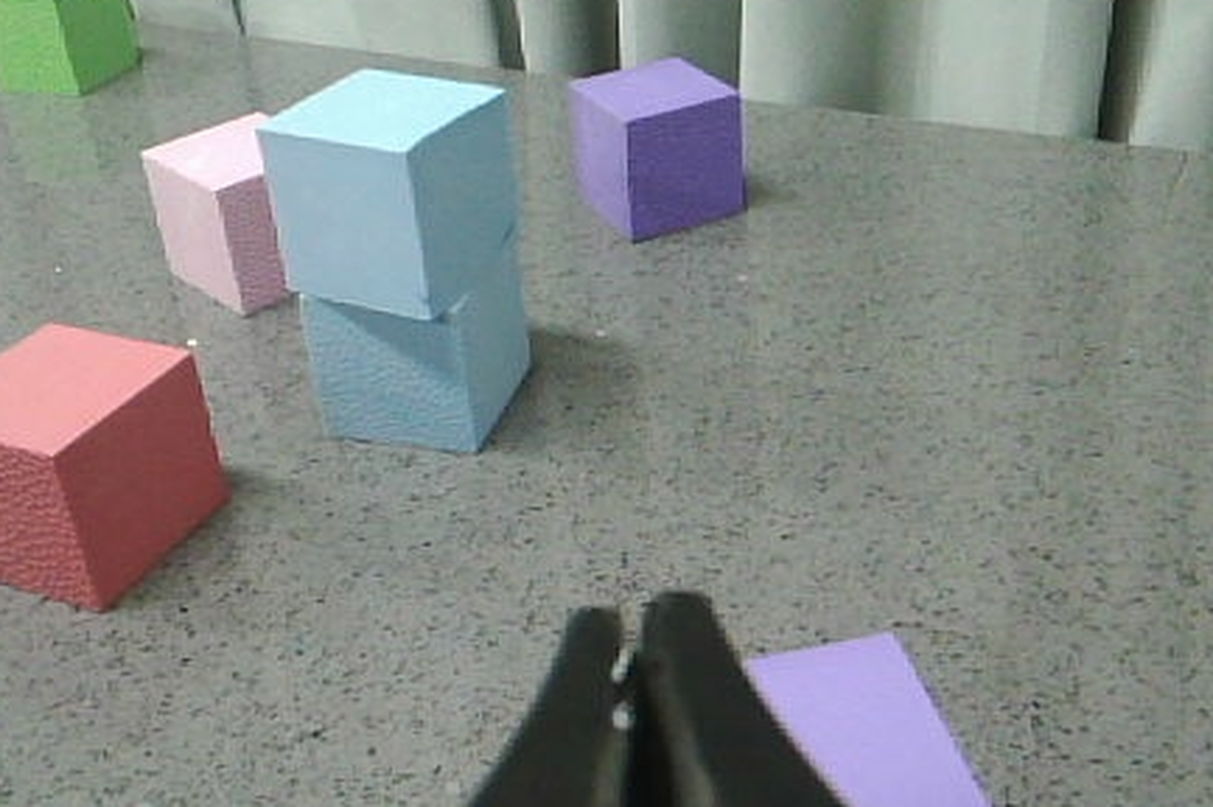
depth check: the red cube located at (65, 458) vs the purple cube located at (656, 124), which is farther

The purple cube

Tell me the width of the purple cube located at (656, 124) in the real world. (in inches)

3.1 inches

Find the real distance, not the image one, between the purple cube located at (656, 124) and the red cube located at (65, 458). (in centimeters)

29.7 centimeters

